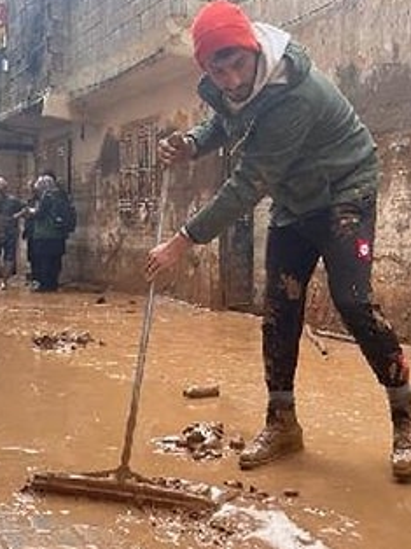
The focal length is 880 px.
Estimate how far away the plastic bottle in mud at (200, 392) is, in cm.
433.2
